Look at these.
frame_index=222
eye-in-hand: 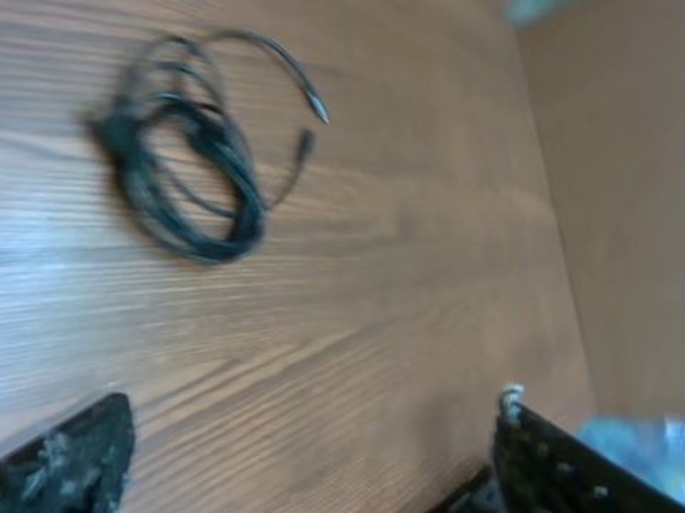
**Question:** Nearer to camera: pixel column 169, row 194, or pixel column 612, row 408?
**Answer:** pixel column 169, row 194

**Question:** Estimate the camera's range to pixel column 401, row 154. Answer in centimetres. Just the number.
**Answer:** 57.6

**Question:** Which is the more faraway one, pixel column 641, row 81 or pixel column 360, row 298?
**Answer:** pixel column 641, row 81

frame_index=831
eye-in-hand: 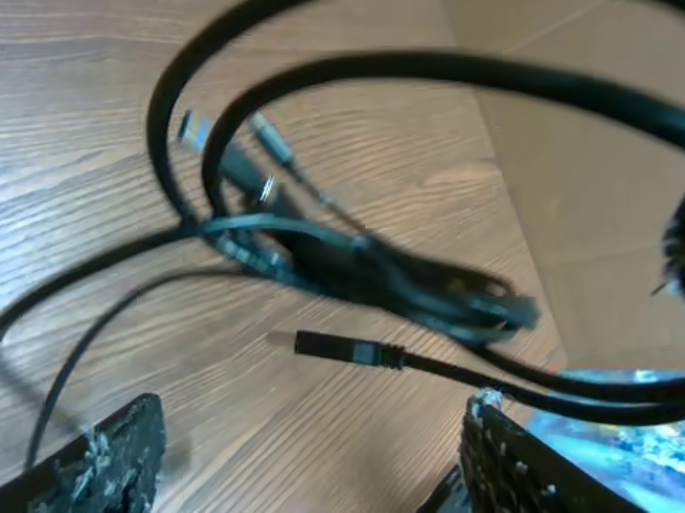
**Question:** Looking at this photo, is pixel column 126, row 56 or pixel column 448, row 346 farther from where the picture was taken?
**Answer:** pixel column 448, row 346

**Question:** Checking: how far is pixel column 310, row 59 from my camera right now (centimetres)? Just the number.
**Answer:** 58.7

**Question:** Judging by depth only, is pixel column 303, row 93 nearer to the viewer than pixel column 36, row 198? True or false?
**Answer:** False.

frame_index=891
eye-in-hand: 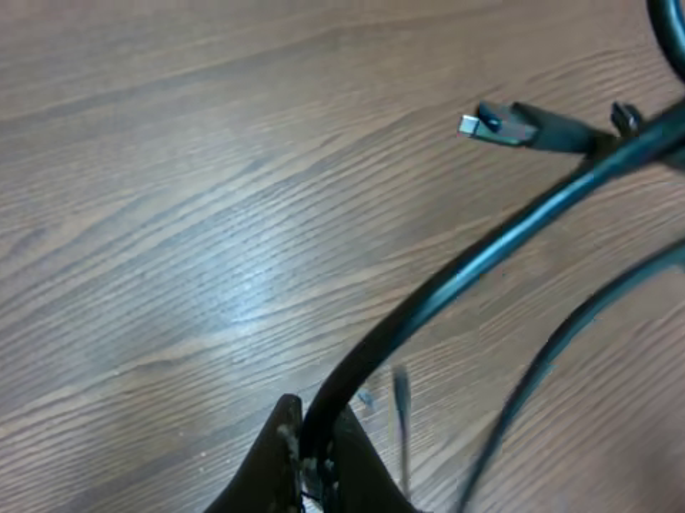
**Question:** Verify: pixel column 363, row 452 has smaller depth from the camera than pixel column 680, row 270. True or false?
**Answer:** True.

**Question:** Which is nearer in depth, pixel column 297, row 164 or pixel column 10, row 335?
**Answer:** pixel column 10, row 335

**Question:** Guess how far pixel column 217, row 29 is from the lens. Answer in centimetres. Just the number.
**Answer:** 41.0

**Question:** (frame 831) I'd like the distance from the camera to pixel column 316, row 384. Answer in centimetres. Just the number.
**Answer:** 49.4

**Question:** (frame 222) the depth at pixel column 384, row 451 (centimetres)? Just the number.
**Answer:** 46.0

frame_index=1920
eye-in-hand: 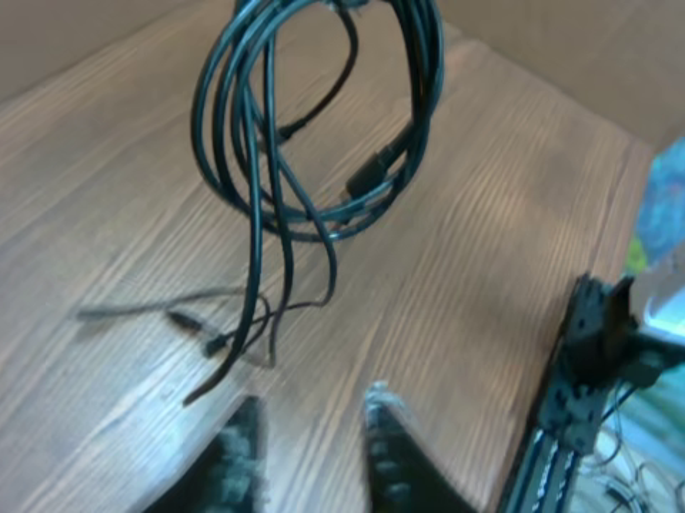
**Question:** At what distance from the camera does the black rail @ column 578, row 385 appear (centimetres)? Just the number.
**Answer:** 54.0

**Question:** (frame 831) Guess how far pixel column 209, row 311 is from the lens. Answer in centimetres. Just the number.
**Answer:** 42.6

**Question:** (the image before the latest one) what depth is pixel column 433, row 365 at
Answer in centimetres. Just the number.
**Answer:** 40.8

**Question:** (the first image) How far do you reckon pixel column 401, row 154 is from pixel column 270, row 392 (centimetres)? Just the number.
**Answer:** 33.7

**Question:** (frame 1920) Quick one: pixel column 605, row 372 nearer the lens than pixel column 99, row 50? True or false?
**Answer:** True.

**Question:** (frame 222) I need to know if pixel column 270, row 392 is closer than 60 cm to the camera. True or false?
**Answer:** True.

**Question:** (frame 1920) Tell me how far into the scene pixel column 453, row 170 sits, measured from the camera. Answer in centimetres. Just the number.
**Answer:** 71.3

